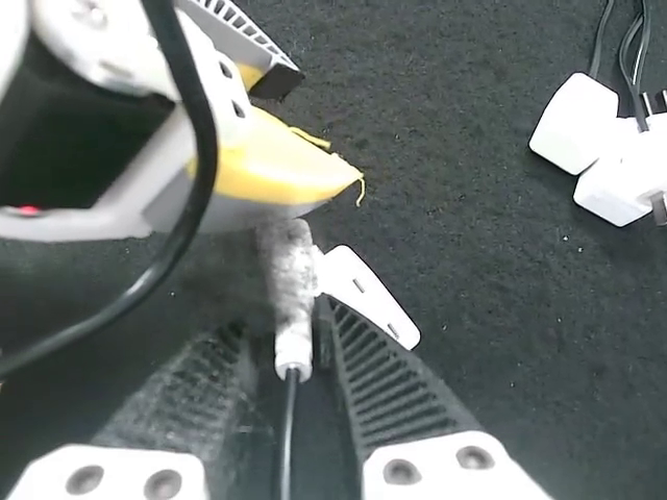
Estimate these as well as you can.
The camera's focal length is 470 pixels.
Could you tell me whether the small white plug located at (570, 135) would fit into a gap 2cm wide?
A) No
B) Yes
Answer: A
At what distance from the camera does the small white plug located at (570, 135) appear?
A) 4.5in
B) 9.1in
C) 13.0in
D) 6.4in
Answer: B
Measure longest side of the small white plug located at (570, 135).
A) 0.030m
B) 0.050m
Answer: B
